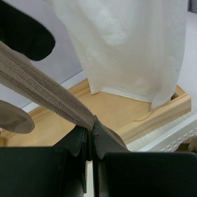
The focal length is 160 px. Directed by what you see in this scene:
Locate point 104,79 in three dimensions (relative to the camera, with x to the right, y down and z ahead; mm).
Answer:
(18, -56, 463)

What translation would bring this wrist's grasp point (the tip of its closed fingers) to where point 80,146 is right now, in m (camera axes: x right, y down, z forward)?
(0.000, 0.004, -0.070)

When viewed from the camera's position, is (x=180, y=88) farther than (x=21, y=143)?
No

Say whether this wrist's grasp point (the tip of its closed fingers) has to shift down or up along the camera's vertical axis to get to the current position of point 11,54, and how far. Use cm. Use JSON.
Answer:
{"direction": "up", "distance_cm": 4.6}

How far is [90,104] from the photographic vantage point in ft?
1.652

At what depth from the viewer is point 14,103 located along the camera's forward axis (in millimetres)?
662

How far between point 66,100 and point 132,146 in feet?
1.005

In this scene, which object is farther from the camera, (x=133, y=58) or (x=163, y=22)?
(x=133, y=58)

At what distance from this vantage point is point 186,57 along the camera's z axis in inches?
18.67

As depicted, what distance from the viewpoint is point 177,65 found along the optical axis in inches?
10.67

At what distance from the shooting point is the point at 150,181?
0.031 meters

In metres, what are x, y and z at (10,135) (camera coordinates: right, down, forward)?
(-0.316, 0.134, 0.553)

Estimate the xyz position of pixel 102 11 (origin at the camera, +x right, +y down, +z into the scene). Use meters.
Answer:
(0.006, -0.157, 0.287)

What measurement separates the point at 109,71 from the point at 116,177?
0.396m

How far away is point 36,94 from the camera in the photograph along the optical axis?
99 mm

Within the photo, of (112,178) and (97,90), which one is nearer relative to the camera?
(112,178)

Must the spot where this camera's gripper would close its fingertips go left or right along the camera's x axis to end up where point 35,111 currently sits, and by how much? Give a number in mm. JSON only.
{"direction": "left", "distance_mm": 205}

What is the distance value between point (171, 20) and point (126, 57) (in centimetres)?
12.6

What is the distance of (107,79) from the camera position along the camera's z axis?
1.505 feet

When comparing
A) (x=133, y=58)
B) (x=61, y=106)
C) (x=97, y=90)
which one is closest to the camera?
(x=61, y=106)

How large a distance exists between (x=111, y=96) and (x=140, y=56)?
0.187 m

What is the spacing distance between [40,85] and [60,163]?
72 mm

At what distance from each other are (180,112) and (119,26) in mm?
228

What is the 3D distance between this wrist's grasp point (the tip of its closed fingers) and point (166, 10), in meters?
0.185

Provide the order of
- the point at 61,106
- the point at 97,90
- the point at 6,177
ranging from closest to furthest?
the point at 6,177 < the point at 61,106 < the point at 97,90

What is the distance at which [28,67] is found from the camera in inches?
3.76

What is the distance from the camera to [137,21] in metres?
0.266
